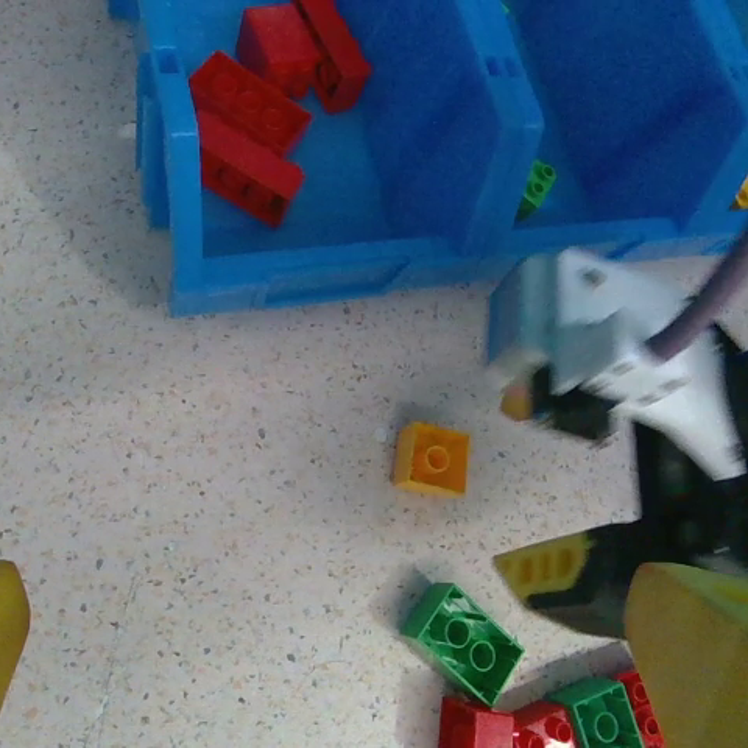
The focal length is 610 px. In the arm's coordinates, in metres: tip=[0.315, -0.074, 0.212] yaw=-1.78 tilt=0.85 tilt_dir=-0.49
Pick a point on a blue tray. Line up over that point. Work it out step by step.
Blue tray: pixel (331, 278)
Spot straight below the gripper: (190, 587)
Error right in the picture ~ 0.051 m
Error up in the picture ~ 0.140 m
Picture right, in the arm's axes = (cos(yaw), sin(yaw)) = (cos(-1.78), sin(-1.78)) = (-0.208, -0.978)
Picture up, in the arm's axes = (-sin(yaw), cos(yaw)) = (0.978, -0.208)
Move = error right * picture right + error up * picture up = 0.051 * (-0.208, -0.978) + 0.140 * (0.978, -0.208) = (0.126, -0.079) m
New position = tip + move = (0.315, -0.074) + (0.126, -0.079) = (0.441, -0.153) m
Length of the move = sqrt(0.126**2 + (-0.079)**2) = 0.149 m
Lined up already (within 0.02 m)? 0.149 >= 0.02, so no
